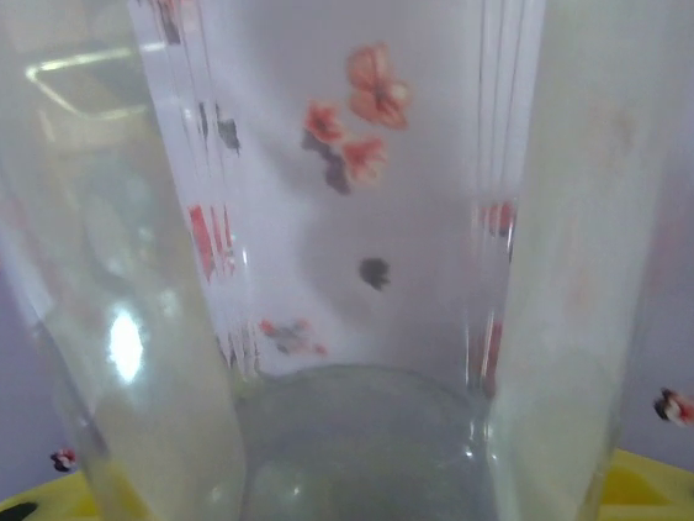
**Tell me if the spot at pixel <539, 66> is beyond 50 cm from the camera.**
Nope.

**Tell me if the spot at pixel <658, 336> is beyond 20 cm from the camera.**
Yep.

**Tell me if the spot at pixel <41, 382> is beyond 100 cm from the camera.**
Nope.

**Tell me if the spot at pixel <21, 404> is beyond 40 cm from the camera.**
Yep.

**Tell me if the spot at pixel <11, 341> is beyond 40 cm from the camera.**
Yep.

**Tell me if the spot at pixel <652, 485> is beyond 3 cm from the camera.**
Yep.

